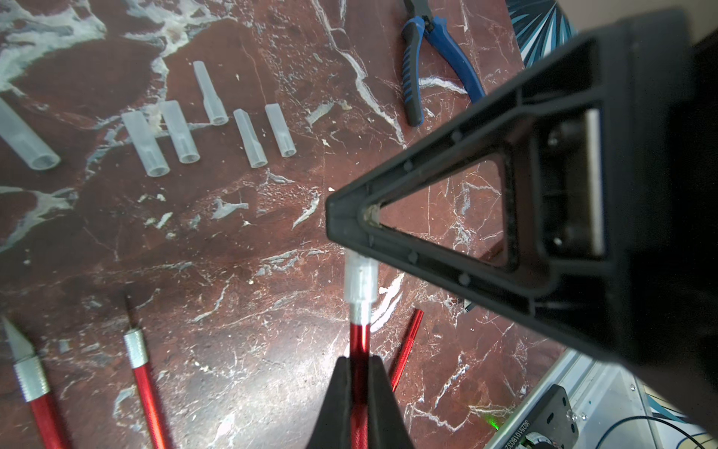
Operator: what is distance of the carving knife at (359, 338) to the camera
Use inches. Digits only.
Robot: 3.5
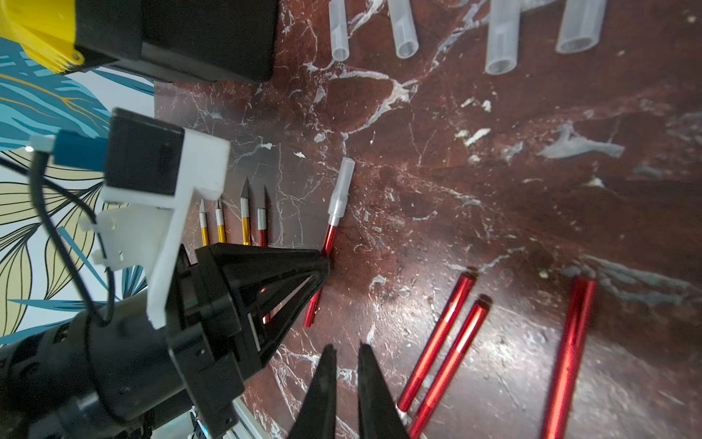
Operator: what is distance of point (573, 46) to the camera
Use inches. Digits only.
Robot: 4.1
